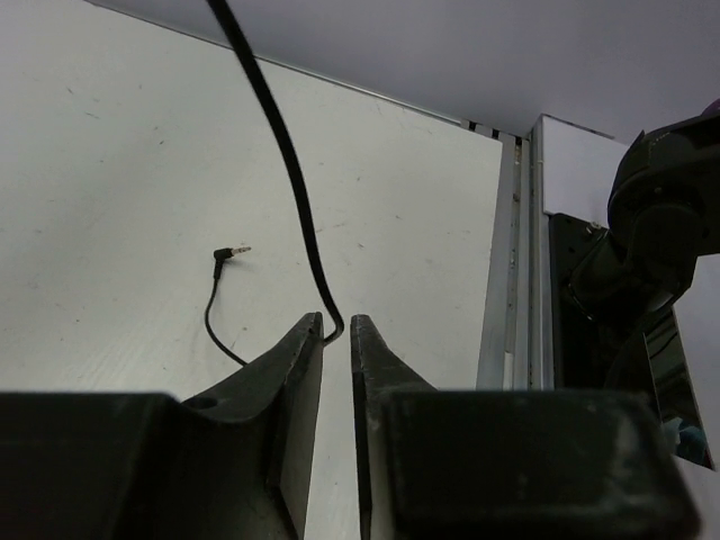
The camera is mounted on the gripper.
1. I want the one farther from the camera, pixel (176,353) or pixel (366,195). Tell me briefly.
Of the pair pixel (176,353) and pixel (366,195), the one farther out is pixel (366,195).
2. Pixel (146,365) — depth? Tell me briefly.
The estimated depth of pixel (146,365) from the camera is 10.1 inches.
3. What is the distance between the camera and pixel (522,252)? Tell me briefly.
Pixel (522,252) has a depth from the camera of 16.2 inches.
